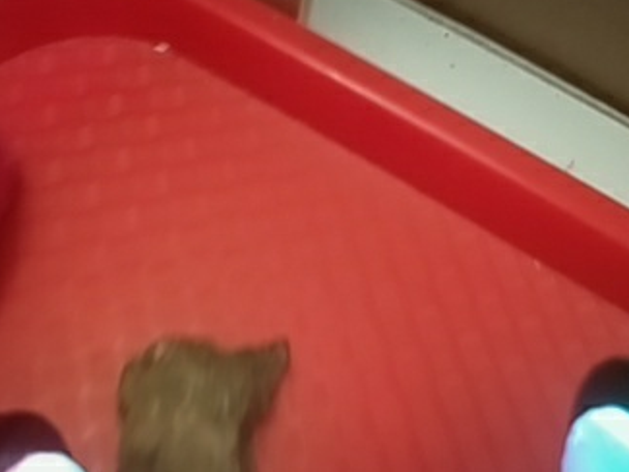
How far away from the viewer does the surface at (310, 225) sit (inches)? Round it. 6 in
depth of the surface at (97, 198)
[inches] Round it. 6 in
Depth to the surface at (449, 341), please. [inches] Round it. 6 in
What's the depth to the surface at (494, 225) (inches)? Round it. 6 in
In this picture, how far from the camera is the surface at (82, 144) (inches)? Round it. 6 in
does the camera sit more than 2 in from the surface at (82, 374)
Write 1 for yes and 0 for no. 1
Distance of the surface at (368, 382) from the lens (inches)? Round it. 6 in
